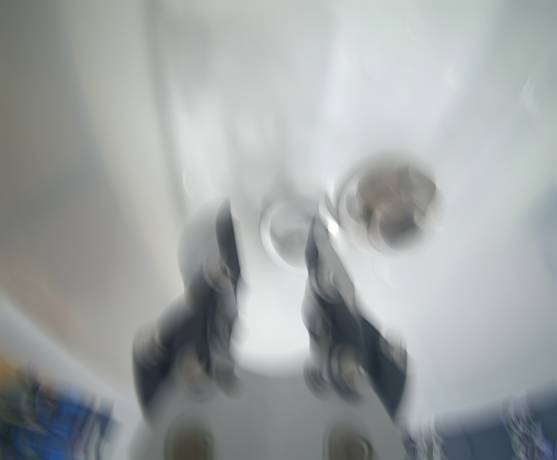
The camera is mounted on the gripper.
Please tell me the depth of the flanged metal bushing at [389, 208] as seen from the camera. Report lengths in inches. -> about 4.1 inches
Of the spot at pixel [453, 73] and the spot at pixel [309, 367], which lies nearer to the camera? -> the spot at pixel [309, 367]
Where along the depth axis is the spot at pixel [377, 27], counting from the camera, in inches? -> about 3.0 inches
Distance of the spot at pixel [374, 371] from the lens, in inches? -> about 2.6 inches
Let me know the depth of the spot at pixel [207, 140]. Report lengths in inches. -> about 4.2 inches
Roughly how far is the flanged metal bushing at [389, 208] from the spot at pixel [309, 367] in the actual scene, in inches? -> about 3.3 inches
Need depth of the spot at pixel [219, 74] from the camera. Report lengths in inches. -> about 3.5 inches
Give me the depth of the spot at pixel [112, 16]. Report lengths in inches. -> about 3.0 inches
